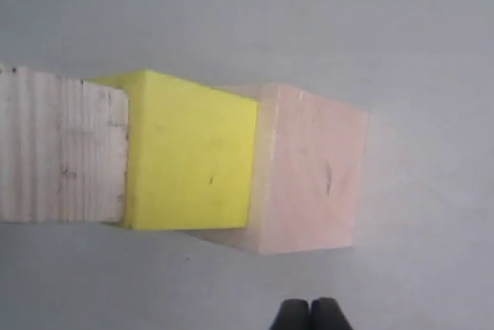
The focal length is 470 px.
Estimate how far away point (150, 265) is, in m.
0.418
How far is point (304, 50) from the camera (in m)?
0.311
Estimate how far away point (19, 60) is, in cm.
60.4
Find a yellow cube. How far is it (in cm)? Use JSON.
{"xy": [192, 130], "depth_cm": 19.4}
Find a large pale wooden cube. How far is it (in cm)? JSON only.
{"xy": [311, 135], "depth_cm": 23.7}
